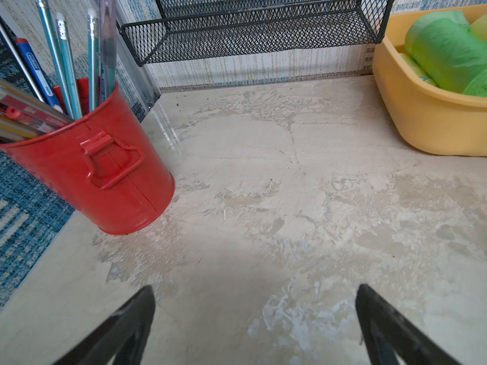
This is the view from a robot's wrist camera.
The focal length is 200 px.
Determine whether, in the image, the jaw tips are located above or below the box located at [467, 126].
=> below
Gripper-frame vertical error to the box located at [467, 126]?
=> up 46 millimetres
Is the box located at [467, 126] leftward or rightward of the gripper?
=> right
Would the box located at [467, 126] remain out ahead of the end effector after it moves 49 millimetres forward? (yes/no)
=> yes
